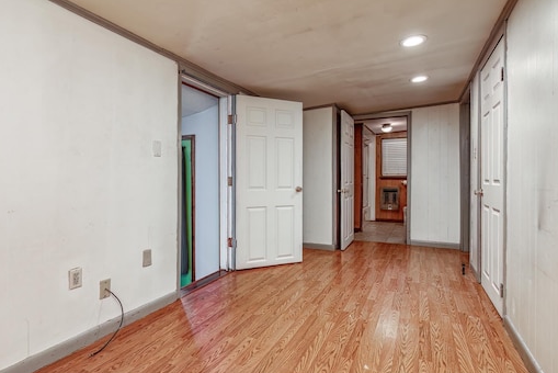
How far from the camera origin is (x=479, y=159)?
3063mm

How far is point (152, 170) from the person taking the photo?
7.59 feet

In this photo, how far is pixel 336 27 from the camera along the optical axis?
2173 millimetres

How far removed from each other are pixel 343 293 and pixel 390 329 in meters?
0.67

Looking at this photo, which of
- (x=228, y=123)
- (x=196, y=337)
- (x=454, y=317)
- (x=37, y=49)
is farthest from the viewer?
(x=228, y=123)

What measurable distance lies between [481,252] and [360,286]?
1148 millimetres

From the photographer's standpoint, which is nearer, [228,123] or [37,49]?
[37,49]

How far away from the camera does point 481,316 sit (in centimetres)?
236

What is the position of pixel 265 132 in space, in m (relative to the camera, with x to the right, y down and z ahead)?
(-0.17, -0.63, 3.57)

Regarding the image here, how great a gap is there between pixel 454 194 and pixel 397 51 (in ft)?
8.93

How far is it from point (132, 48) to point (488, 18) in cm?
243

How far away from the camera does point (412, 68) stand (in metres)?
3.04

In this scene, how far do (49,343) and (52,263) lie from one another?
1.45 feet

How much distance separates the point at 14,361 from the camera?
147 cm

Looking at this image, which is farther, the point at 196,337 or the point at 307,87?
the point at 307,87

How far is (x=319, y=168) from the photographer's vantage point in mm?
4535

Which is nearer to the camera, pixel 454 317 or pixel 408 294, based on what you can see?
pixel 454 317

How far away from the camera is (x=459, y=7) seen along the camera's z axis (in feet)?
6.52

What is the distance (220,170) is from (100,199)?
1673 mm

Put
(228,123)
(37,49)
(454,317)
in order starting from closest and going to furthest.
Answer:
(37,49), (454,317), (228,123)

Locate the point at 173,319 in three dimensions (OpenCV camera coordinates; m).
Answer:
(-0.77, 0.97, 2.20)

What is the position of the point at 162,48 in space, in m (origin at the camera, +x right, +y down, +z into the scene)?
(-0.94, -1.10, 2.37)

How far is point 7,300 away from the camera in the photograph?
4.71ft
